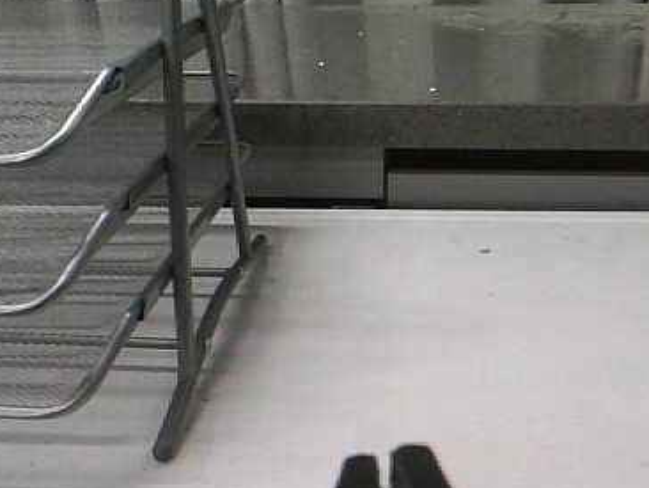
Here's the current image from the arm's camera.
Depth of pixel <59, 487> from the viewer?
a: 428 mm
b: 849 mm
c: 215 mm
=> a
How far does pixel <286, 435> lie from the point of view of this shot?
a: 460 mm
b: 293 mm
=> a
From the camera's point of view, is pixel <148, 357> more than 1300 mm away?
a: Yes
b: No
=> b
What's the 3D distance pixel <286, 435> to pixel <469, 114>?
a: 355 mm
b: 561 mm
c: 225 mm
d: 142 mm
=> a
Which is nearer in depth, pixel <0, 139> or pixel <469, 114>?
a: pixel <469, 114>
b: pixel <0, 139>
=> b
